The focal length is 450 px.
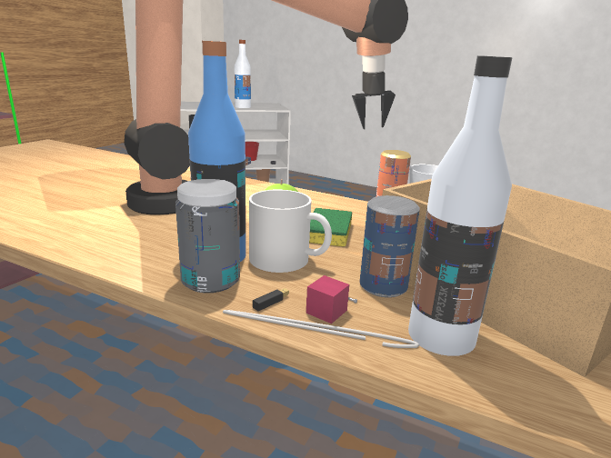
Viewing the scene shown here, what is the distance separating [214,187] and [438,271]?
0.937 feet

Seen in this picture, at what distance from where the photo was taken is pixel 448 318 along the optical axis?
466mm

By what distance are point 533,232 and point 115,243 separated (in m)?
0.639

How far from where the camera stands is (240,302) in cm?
56.5

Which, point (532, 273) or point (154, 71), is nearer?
point (532, 273)

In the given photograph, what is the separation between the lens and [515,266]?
49.5 cm

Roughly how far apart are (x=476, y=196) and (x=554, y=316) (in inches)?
6.71

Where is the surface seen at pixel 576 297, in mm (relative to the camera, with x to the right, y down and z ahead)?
(273, 69, 449)

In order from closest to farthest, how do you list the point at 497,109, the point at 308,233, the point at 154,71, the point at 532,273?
the point at 497,109 < the point at 532,273 < the point at 308,233 < the point at 154,71

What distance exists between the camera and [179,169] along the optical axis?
32.42 inches

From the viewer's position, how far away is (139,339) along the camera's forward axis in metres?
1.604

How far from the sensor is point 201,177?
0.604 m

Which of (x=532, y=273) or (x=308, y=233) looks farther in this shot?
(x=308, y=233)

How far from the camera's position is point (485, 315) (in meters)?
0.538

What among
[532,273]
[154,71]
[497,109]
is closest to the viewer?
[497,109]

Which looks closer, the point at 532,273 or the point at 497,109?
the point at 497,109

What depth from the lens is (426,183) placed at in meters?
0.676

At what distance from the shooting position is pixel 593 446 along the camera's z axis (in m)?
0.378

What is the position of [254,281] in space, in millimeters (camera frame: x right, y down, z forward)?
(-70, 72, 616)

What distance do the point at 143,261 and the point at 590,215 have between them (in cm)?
62.5

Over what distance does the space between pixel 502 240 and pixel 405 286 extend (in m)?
0.142

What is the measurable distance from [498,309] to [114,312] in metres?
1.584

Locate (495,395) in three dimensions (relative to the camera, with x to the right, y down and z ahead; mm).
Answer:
(182, 160, 429)
